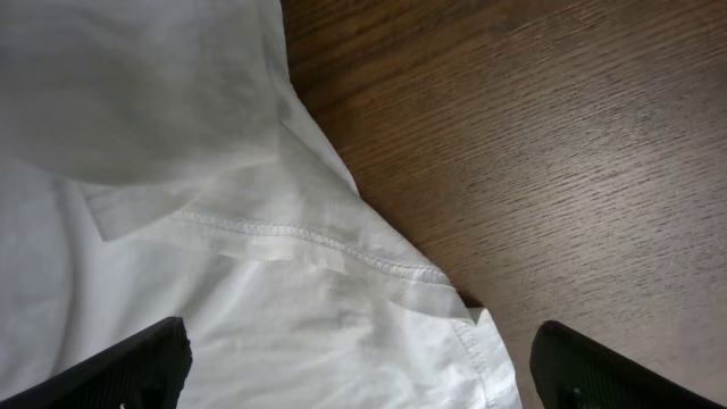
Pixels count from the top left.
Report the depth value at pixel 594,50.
Roughly 13.6 cm from the viewpoint.

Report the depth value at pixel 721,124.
Roughly 14.8 cm from the viewpoint.

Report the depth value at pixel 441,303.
Roughly 18.4 cm from the viewpoint.

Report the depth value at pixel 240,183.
Roughly 15.8 cm from the viewpoint.

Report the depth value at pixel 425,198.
Roughly 16.2 cm from the viewpoint.

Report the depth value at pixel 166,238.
Roughly 16.9 cm from the viewpoint.

